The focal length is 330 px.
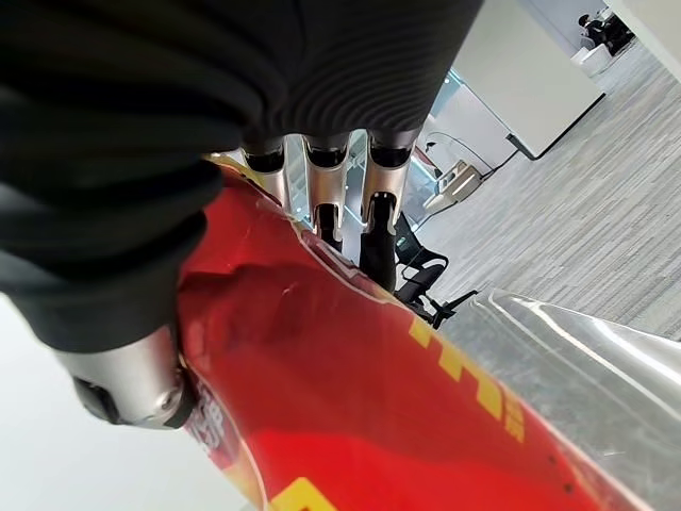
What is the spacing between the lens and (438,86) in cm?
8.8

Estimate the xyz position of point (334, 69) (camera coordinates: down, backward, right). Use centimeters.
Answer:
(-4.0, -6.7, 0.2)

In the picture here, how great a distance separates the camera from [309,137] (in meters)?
0.123

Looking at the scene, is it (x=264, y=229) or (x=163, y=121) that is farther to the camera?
(x=264, y=229)

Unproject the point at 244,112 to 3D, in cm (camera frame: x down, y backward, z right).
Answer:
(-2.9, -6.0, -1.4)

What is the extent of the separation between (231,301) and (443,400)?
0.164ft

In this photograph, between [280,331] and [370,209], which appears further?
[370,209]

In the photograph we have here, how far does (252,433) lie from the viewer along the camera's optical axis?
2.64 inches

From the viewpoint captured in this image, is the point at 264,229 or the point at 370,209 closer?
the point at 264,229

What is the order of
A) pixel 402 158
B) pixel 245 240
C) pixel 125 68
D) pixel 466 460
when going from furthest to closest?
pixel 402 158, pixel 245 240, pixel 466 460, pixel 125 68

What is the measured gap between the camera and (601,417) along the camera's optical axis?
9.73 inches

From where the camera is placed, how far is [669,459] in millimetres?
197

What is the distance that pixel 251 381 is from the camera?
0.231 feet

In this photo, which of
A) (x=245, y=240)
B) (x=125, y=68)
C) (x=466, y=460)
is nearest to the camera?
(x=125, y=68)

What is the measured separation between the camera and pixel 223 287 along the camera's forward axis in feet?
0.256

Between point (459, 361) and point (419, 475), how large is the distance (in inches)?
1.00

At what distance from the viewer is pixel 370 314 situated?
0.252 ft

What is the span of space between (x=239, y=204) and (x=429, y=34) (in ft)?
0.183

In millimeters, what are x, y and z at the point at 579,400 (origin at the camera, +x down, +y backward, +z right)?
(104, -272, 207)

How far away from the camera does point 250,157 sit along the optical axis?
0.429 ft

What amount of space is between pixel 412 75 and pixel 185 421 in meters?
0.098

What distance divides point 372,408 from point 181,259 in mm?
47
